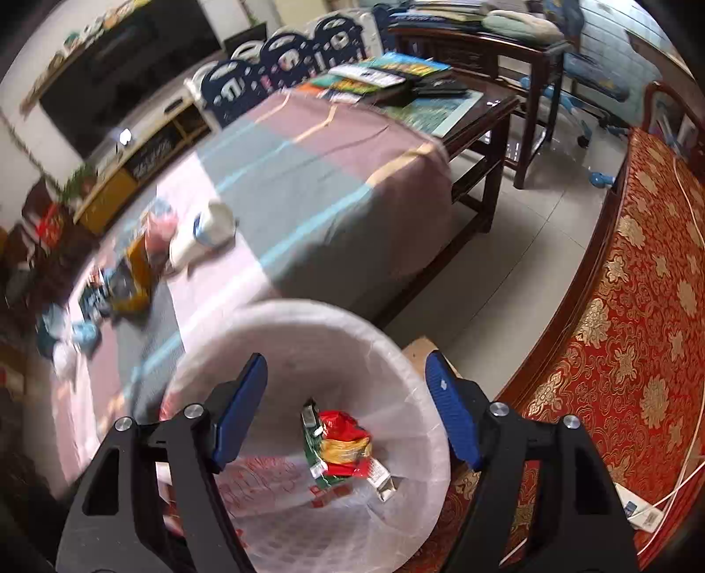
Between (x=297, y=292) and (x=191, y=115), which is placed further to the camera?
(x=191, y=115)

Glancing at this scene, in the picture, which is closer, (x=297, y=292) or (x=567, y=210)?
(x=297, y=292)

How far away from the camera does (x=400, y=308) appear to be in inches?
25.82

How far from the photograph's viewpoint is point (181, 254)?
0.29m

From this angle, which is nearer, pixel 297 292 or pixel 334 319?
pixel 334 319

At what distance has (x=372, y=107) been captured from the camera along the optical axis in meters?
0.35

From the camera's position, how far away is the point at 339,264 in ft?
0.96

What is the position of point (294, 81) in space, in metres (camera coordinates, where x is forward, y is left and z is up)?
(1.273, 0.330, 1.234)

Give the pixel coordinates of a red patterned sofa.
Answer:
(639, 309)

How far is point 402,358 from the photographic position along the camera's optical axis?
0.19 metres

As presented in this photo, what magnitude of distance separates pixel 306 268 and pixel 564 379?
312 millimetres

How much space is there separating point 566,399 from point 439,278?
0.54 meters

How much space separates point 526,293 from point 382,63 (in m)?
0.68

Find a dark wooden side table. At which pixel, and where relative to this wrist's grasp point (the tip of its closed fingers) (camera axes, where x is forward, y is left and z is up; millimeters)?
[476,102], offset (219, -217, 352)

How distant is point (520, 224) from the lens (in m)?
0.73

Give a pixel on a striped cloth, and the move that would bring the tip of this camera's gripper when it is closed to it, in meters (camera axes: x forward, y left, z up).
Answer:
[309, 176], offset (0.200, 0.054, 0.177)

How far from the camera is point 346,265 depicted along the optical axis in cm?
30.0

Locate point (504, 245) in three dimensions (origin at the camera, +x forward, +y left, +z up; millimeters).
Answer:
(710, -465, 120)

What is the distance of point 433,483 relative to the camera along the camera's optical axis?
5.46 inches

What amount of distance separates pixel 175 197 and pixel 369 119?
399 mm
